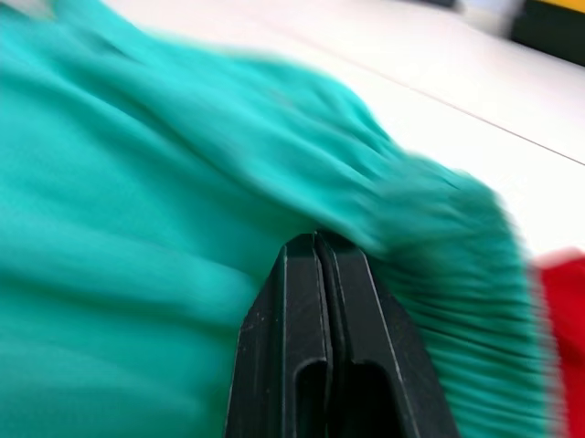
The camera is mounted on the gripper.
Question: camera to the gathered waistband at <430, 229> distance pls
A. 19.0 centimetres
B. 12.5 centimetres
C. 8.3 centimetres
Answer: C

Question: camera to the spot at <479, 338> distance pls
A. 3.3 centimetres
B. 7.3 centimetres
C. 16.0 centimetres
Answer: B

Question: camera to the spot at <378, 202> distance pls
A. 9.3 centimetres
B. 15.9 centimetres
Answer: A

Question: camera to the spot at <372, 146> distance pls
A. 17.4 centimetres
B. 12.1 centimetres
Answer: B

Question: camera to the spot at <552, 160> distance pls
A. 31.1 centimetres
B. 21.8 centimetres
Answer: B

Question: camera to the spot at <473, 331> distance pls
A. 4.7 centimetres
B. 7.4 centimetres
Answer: B

